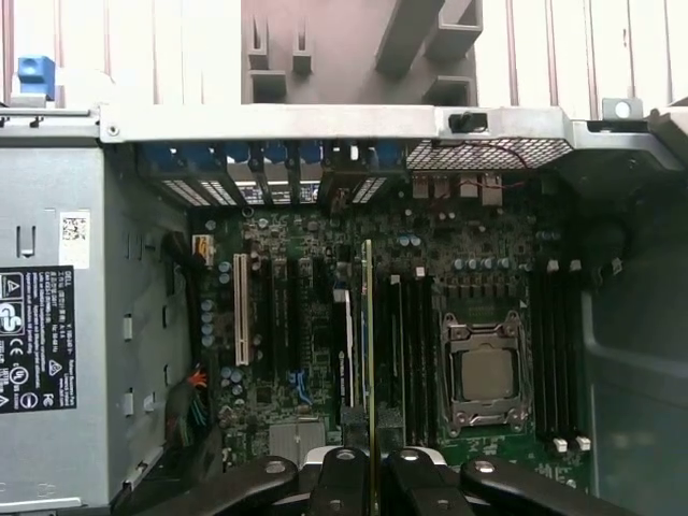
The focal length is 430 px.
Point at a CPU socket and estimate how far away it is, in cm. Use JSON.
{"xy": [486, 368], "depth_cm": 35.3}
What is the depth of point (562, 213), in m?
0.373
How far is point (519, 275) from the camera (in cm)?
36.6
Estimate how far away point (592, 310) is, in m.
0.363
